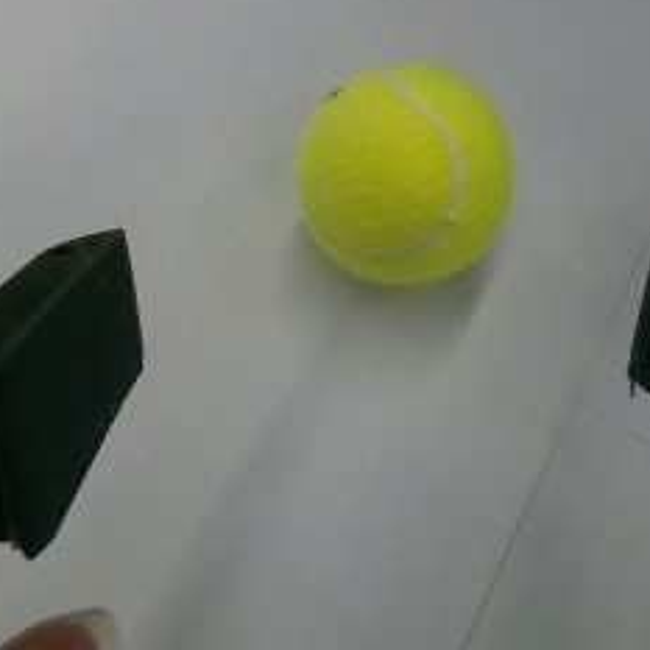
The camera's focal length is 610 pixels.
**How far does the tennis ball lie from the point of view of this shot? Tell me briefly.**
I'd estimate 0.156 m.

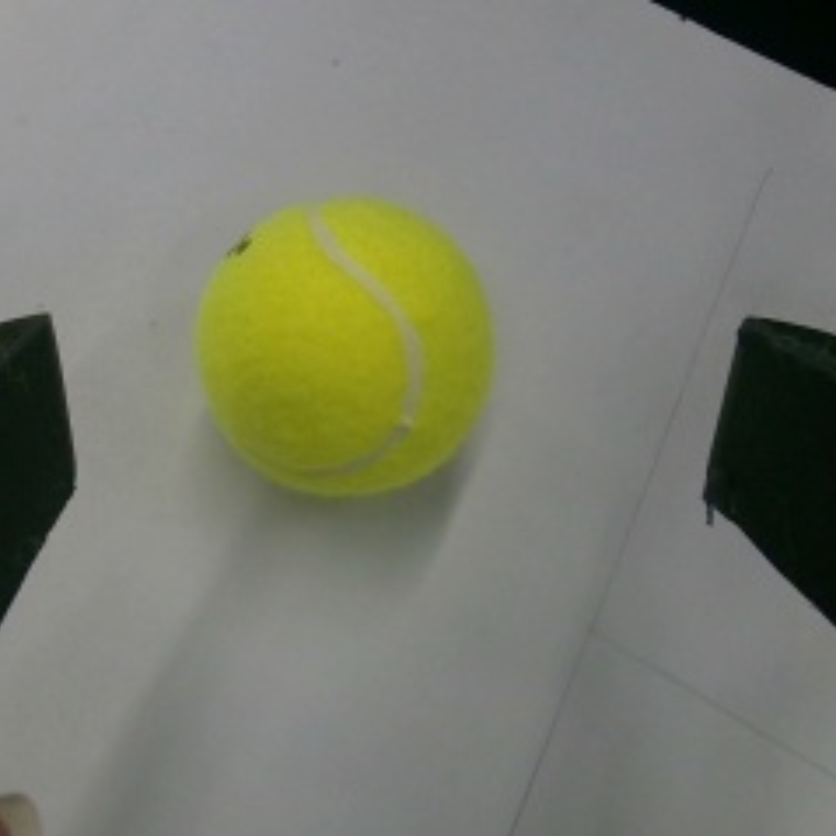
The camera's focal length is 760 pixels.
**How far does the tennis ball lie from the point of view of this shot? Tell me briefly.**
I'd estimate 0.141 m.

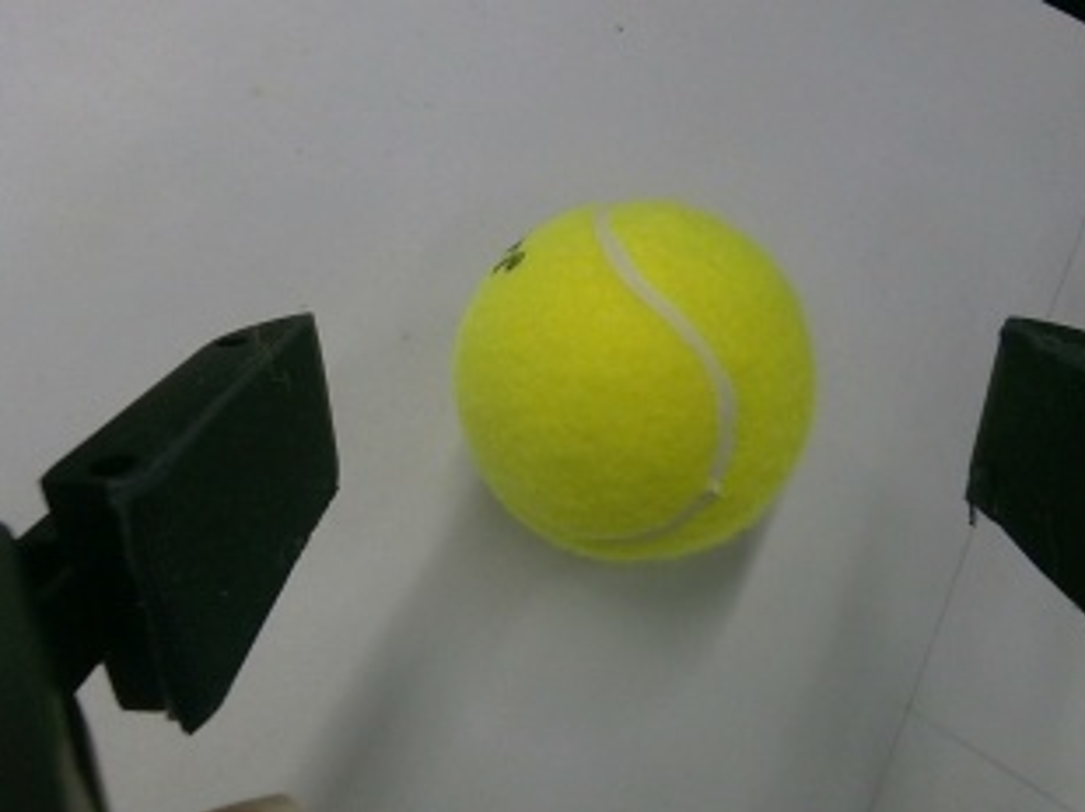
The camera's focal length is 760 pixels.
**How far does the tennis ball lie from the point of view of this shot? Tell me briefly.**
I'd estimate 0.112 m.

